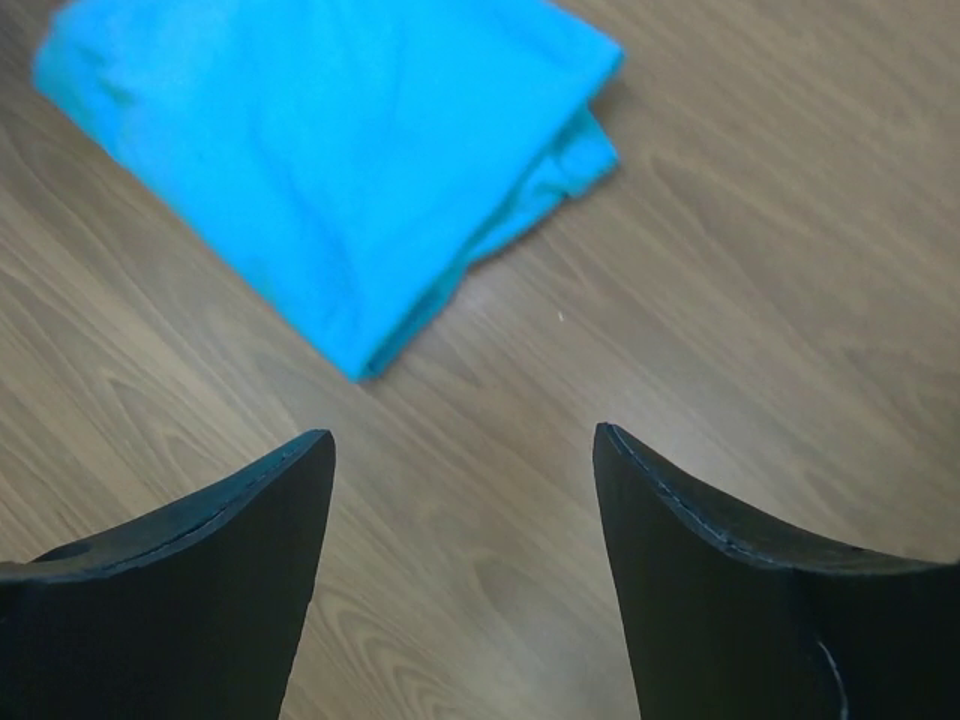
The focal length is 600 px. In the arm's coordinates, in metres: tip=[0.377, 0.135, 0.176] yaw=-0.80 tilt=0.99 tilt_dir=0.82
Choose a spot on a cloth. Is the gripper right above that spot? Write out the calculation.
Cloth: pixel (354, 149)
Where the gripper would land: (502, 436)
Gap right in the picture ≈ -0.073 m
Gap up in the picture ≈ 0.149 m
Picture right, in the arm's axes = (cos(yaw), sin(yaw)) = (cos(-0.80), sin(-0.80)) = (0.697, -0.717)
Picture up, in the arm's axes = (-sin(yaw), cos(yaw)) = (0.717, 0.697)
Move = gap right * picture right + gap up * picture up = -0.073 * (0.697, -0.717) + 0.149 * (0.717, 0.697) = (0.056, 0.156) m
Goal = tip + move = (0.377, 0.135) + (0.056, 0.156) = (0.433, 0.291) m
Distance to move = sqrt(0.056^2 + 0.156^2) = 0.166 m
Lined up (within 0.02 m)? 0.166 >= 0.02, so no
